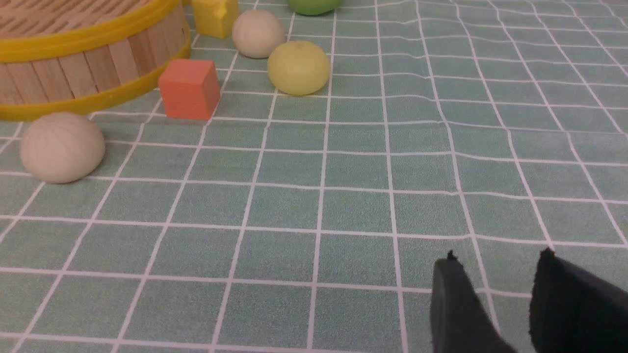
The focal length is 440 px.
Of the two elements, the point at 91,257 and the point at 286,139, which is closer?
the point at 91,257

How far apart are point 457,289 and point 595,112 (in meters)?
0.360

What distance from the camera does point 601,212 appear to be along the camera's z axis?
29.4 centimetres

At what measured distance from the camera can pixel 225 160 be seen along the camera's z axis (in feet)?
1.081

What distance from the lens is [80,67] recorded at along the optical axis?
348 millimetres

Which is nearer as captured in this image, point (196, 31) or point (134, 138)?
point (134, 138)

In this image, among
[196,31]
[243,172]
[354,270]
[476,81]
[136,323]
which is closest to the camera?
[136,323]

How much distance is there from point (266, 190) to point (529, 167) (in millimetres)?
191

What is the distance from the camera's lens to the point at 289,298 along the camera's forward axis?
245 mm

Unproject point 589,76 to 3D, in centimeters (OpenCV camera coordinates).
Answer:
(25.2, -10.3, 42.4)

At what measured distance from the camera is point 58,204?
29.5 centimetres

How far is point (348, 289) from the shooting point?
0.249 metres

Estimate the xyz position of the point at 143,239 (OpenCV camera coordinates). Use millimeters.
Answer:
(-111, 34, 275)

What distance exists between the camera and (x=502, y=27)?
1.639ft

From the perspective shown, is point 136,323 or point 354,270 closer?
point 136,323

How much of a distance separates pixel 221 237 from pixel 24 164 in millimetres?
145

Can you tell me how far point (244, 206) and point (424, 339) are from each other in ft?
0.461

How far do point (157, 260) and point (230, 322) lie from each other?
6.3 cm

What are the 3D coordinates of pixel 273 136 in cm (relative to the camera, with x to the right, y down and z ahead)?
(-4.0, -3.8, 35.2)

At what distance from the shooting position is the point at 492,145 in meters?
0.345

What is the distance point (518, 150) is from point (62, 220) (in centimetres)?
32.4

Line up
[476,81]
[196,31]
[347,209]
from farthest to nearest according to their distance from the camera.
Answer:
[196,31]
[476,81]
[347,209]

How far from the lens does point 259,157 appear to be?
333mm
